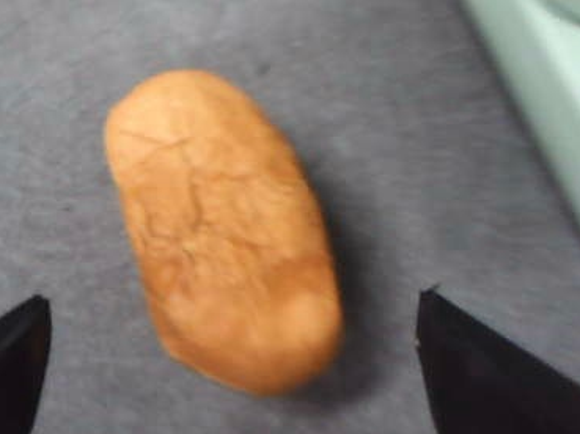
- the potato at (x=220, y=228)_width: 5 cm
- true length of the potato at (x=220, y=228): 9 cm
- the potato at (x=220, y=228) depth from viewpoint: 18 cm
